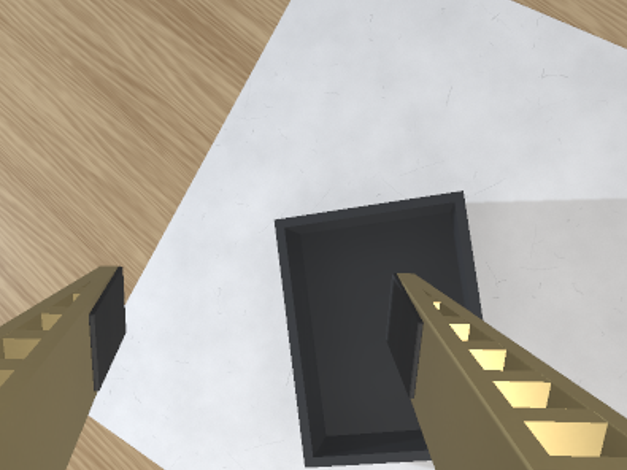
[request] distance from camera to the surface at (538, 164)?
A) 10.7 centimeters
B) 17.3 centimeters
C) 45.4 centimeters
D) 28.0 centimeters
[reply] C
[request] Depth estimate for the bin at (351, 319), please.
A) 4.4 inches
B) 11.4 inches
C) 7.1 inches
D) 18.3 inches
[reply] D
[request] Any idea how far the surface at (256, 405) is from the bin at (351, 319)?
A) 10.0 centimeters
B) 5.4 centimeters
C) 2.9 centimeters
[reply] A
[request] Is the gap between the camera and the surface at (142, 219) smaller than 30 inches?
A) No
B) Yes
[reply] B
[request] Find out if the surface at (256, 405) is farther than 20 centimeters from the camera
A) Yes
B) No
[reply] A
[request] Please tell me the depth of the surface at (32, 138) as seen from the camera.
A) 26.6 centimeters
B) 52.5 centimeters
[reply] B
